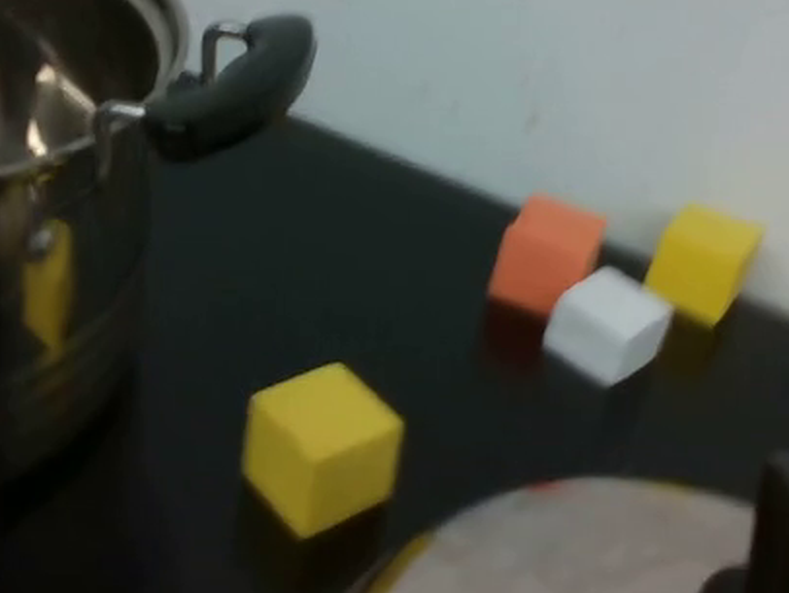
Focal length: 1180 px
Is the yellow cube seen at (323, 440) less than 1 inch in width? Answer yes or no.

No.

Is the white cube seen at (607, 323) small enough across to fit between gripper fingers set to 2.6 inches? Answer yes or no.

Yes.

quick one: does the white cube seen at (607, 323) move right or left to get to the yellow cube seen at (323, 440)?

left

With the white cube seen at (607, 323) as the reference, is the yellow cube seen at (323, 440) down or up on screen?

down

